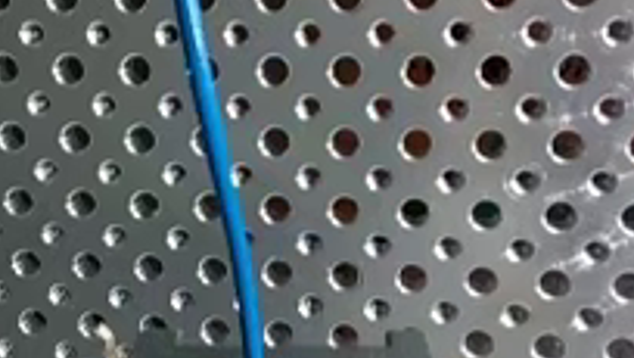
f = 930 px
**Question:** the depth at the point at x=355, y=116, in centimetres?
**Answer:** ~26.5 centimeters.

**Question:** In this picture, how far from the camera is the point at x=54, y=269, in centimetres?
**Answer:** ~28.8 centimeters.

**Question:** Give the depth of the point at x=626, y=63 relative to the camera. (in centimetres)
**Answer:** ~25.4 centimeters.

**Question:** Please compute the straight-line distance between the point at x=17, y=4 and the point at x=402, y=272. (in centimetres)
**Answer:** ~13.6 centimeters.

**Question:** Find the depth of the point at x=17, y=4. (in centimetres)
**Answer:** ~26.8 centimeters.

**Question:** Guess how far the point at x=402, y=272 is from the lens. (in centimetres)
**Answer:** ~27.9 centimeters.

